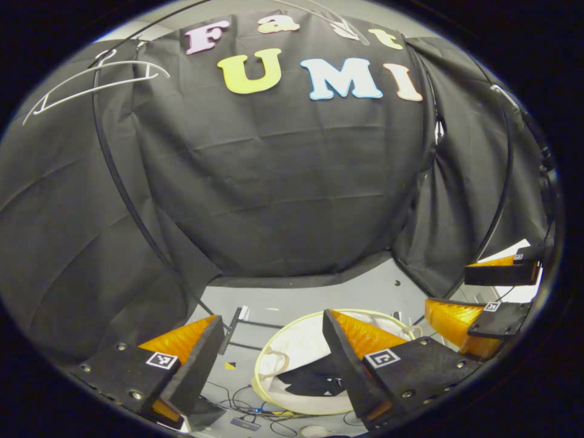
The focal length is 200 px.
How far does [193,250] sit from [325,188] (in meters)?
0.86

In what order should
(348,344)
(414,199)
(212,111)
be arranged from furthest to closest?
(414,199) → (212,111) → (348,344)

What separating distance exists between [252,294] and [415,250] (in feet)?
3.39

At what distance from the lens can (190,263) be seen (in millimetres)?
1031

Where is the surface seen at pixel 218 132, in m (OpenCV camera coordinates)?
(-0.316, -0.444, 0.745)

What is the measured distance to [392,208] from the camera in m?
0.99

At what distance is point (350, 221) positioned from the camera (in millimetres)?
1009

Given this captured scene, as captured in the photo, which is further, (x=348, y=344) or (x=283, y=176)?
(x=283, y=176)

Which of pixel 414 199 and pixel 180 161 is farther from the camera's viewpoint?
pixel 414 199

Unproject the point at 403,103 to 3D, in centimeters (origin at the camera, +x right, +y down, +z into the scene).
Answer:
(57.4, -63.9, 67.9)

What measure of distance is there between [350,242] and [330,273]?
283 mm

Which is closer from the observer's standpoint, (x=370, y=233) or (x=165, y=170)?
(x=165, y=170)

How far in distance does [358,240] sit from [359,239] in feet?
0.04

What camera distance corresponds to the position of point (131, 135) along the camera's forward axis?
64.4 centimetres

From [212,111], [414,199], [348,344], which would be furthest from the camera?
[414,199]

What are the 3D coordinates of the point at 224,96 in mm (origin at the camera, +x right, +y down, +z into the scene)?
(-278, -625, 667)

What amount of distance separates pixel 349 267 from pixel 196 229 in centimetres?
97.3

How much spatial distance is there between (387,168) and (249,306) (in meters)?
1.12

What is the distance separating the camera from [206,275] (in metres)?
1.14

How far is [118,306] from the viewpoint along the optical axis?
1.825ft

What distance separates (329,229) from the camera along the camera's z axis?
102.9 cm

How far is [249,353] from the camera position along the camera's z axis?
69.9 cm

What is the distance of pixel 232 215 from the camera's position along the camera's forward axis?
0.96m
